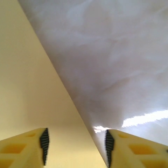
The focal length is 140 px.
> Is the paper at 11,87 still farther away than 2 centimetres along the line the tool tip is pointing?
yes
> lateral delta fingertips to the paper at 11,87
left: 2.2 inches
